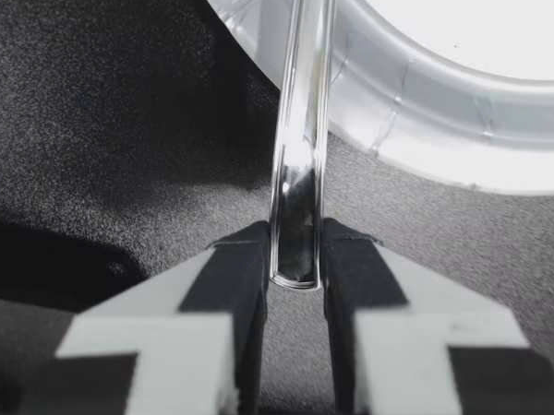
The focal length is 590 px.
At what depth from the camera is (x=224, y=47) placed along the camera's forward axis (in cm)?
16.9

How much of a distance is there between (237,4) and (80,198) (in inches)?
3.02

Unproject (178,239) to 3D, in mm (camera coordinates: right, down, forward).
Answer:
(-32, 10, 193)

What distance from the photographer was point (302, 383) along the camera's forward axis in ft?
0.743

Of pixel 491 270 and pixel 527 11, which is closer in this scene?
pixel 527 11

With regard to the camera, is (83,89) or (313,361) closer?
(83,89)

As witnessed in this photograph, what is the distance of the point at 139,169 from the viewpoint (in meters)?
0.182

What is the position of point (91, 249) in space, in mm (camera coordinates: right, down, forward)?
(-59, 14, 192)

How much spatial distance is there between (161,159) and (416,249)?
0.304ft

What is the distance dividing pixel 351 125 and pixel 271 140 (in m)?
0.025

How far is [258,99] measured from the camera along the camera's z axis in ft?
0.577

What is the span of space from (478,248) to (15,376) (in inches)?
6.28

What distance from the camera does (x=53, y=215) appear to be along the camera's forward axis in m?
0.185

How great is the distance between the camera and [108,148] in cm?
17.8

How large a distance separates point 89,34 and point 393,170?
10.0 centimetres

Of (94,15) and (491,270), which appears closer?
(94,15)

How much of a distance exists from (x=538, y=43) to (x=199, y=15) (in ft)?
0.335

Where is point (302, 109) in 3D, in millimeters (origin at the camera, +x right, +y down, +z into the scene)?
(6, -23, 135)

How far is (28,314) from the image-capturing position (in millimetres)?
176

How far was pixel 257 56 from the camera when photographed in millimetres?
161

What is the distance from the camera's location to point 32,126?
0.568 ft
